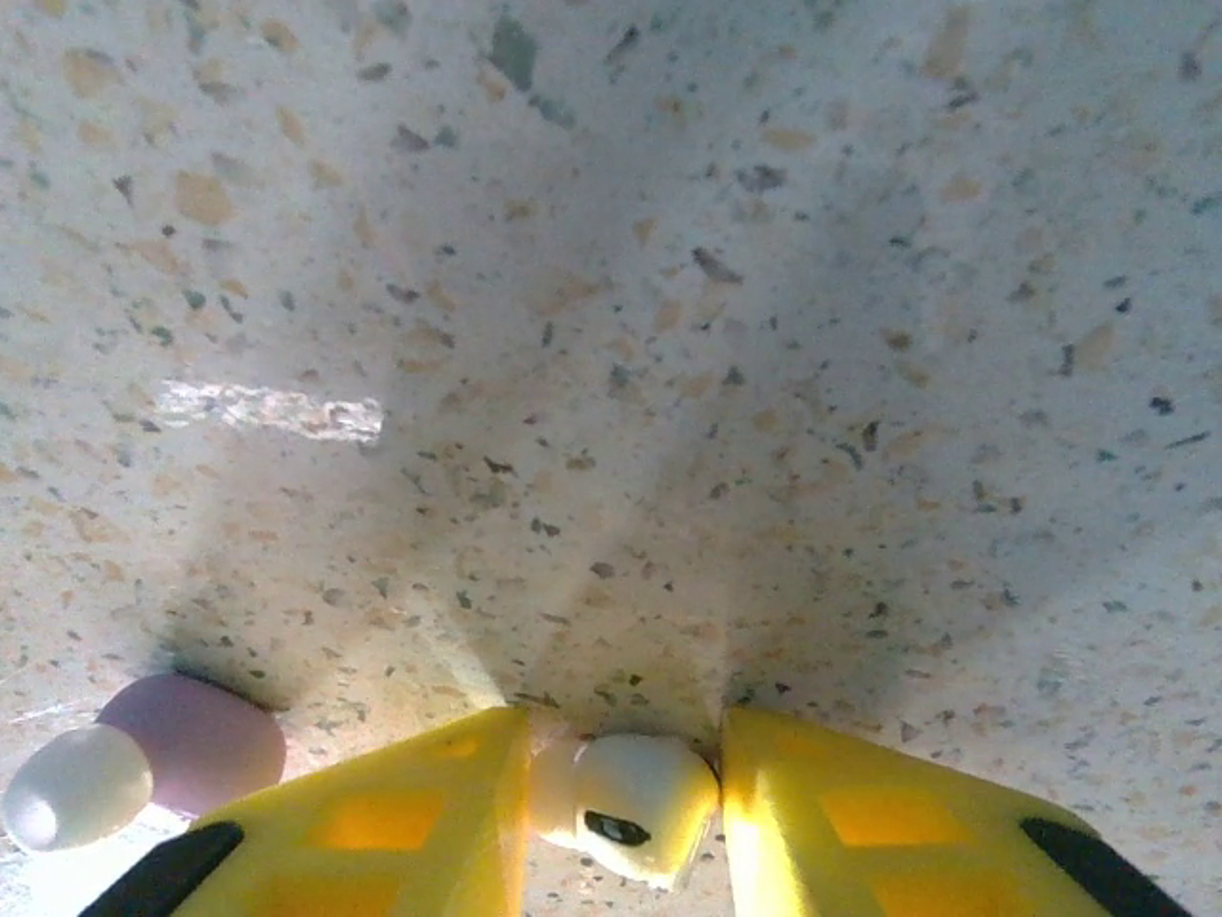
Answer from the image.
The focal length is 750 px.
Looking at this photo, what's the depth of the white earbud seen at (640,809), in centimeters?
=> Around 8.4 cm
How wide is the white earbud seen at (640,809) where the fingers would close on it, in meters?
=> Around 0.015 m
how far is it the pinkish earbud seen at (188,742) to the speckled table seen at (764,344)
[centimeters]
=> Around 7.6 cm
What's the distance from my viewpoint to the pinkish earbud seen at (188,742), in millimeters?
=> Around 83 mm
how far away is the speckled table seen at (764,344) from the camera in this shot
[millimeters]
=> Around 62 mm
